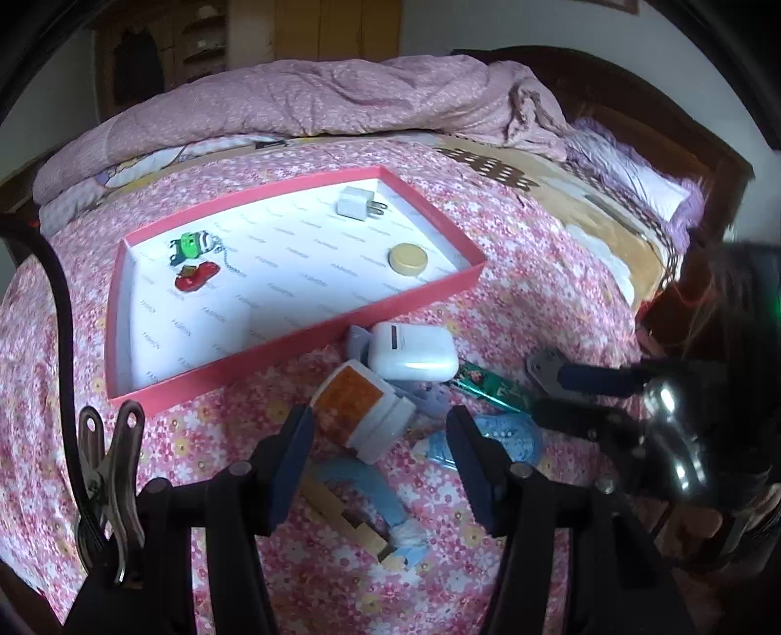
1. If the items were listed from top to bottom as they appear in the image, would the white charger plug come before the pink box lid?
yes
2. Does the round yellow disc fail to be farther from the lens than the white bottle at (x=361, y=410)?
no
